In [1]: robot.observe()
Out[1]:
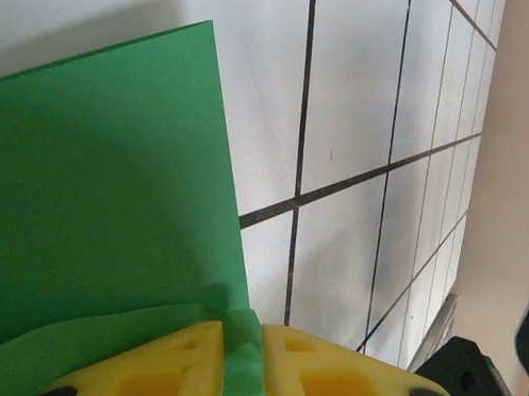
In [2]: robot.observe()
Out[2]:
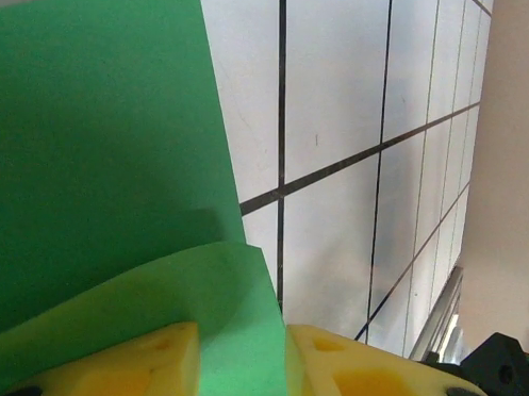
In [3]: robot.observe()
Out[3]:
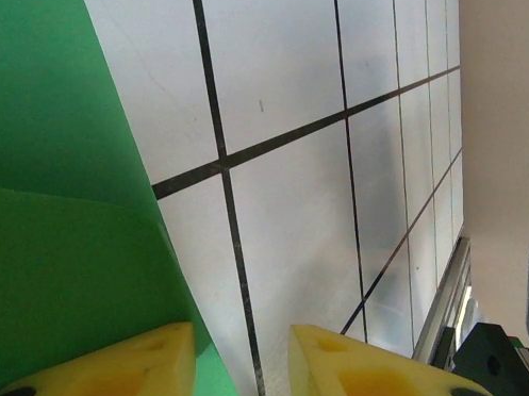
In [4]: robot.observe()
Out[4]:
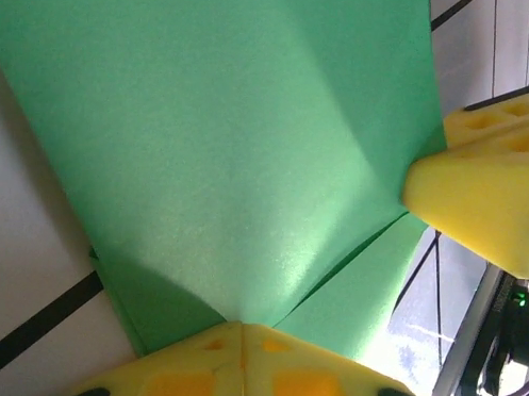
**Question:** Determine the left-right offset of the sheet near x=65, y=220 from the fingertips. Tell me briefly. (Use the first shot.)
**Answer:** Looks like 3 centimeters to the left.

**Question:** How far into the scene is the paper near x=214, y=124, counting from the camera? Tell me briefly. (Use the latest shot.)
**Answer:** Estimated at 8 centimeters.

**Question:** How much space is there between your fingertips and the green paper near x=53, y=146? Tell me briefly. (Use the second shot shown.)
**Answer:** That's about 6 centimeters.

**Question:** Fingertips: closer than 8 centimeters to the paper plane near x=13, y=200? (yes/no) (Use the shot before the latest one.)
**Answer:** yes

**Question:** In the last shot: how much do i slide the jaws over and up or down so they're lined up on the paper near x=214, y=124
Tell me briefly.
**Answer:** 0 centimeters to the left and 5 centimeters up to line up with the paper near x=214, y=124.

